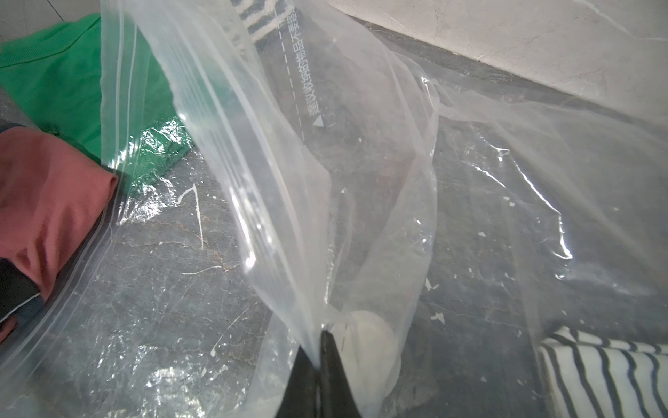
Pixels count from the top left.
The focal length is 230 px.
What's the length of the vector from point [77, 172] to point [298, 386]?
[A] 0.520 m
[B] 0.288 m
B

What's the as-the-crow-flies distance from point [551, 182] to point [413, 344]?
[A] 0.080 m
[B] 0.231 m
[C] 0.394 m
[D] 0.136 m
B

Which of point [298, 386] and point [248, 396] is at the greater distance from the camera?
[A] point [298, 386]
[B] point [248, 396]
B

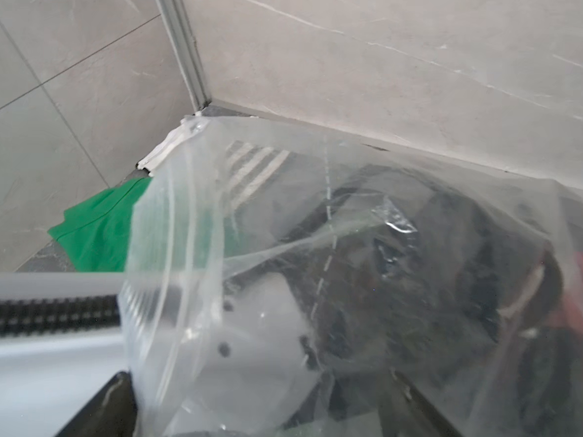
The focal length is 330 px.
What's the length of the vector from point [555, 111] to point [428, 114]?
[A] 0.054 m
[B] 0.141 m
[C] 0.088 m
B

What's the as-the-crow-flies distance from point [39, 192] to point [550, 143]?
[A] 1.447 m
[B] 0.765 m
B

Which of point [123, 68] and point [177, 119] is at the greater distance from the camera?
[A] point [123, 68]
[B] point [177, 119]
B

